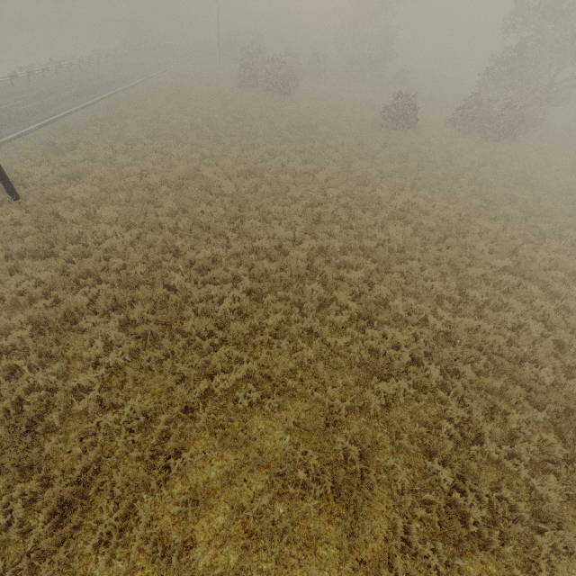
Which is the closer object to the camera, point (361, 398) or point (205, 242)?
point (361, 398)

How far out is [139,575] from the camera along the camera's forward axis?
178 inches

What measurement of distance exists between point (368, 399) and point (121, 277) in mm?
7528

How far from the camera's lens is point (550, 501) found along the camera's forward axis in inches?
209

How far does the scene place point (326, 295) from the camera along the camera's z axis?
8836mm

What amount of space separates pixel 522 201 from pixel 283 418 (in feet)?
55.9

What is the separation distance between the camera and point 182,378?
22.5 ft

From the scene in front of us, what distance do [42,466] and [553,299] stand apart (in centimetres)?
1502

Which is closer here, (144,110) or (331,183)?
(331,183)

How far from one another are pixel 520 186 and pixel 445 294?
1293 cm

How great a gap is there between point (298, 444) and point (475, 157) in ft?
69.9

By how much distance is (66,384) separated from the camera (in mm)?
6234

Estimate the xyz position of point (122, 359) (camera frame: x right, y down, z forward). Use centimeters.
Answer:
(-398, 172, 694)

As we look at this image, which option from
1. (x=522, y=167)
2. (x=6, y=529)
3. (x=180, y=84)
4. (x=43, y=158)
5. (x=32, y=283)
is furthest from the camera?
(x=180, y=84)

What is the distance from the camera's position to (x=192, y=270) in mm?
9047

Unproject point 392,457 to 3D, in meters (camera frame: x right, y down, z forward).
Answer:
(2.20, 3.56, 6.04)

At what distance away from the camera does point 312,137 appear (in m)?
19.6

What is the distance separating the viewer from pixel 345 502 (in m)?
5.08

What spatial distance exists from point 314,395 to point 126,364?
4.59 metres

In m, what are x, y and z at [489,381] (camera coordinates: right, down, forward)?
(4.91, 2.27, 7.03)

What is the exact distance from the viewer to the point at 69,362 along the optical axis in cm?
700

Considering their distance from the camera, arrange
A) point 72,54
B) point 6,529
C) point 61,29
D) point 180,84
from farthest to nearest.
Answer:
point 61,29, point 72,54, point 180,84, point 6,529

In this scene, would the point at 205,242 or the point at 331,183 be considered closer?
the point at 205,242
